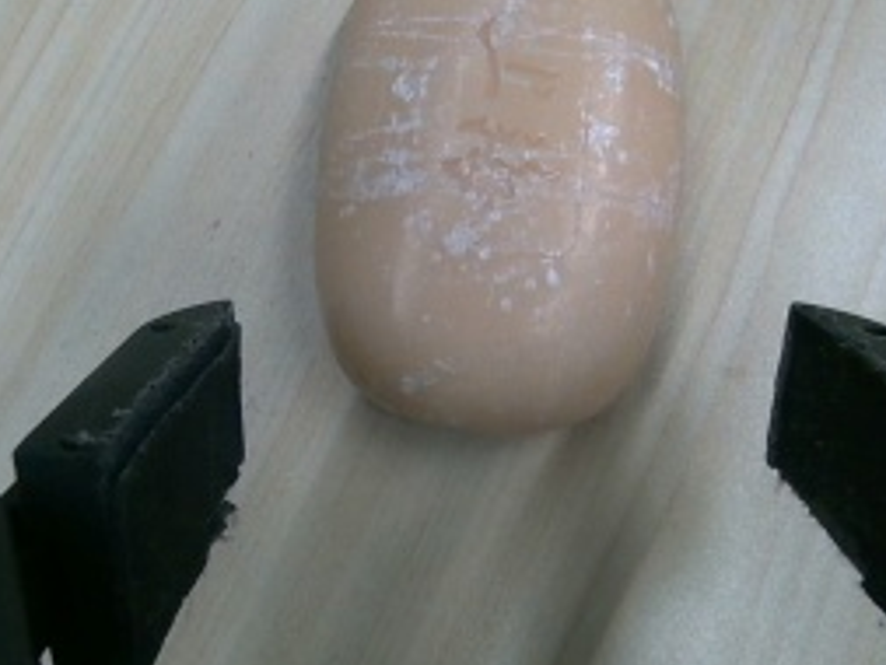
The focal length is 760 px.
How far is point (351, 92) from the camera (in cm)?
12.0
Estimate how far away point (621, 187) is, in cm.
11.4
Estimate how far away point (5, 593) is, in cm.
5.5
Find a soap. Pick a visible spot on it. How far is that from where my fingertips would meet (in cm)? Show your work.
Where the fingertips would meet: at (506, 351), depth ≈ 11.4 cm
Soap: at (499, 162), depth ≈ 11.3 cm
Ahead = object depth - fingertip depth = 11.3 - 11.4 = -0.1 cm
Right of the fingertips ≈ -0.1 cm
Down from the fingertips ≈ -2.8 cm
Straight-line distance = √(ahead² + right² + down²) = √((-0.1)² + (-0.1)² + (-2.8)²) = 2.8 cm
